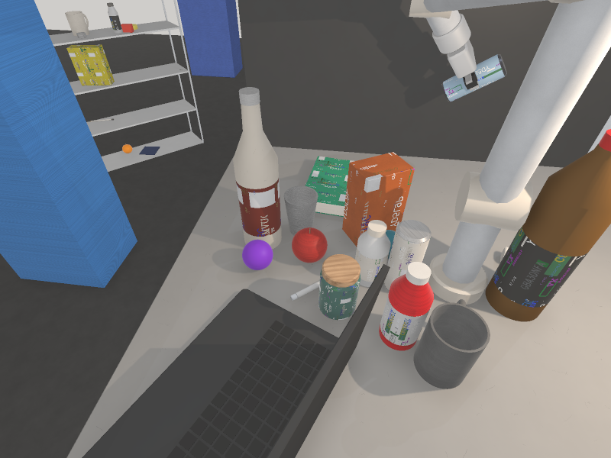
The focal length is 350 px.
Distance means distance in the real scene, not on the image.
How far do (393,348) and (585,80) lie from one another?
0.406 m

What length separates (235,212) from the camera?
0.780 meters

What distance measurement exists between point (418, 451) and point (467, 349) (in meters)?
0.154

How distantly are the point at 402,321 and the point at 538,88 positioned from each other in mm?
320

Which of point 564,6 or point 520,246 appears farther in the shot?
point 520,246

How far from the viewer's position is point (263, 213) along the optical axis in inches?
24.70

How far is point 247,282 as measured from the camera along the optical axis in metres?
0.631

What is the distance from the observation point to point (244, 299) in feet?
1.930

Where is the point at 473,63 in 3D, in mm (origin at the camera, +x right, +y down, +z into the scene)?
(370, -363, 766)

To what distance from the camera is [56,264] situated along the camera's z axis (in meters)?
1.443

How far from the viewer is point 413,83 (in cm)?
99.5

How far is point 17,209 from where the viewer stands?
1251 millimetres

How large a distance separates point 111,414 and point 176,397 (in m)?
0.087

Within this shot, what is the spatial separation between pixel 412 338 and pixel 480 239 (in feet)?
0.589

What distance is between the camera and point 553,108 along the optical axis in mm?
364

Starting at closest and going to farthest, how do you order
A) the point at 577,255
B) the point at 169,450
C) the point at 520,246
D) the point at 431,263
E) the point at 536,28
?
the point at 169,450, the point at 577,255, the point at 520,246, the point at 431,263, the point at 536,28

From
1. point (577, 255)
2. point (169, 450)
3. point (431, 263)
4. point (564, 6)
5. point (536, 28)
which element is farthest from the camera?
point (536, 28)

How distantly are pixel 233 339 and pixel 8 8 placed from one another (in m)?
1.163

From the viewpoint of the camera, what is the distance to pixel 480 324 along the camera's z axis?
1.525 feet

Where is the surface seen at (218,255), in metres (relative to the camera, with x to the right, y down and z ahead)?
(-0.171, 0.051, 0.681)

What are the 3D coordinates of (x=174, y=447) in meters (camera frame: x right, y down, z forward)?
(-0.159, 0.265, 0.423)

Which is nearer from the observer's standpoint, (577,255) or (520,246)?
(577,255)

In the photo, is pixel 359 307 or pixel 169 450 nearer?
pixel 359 307
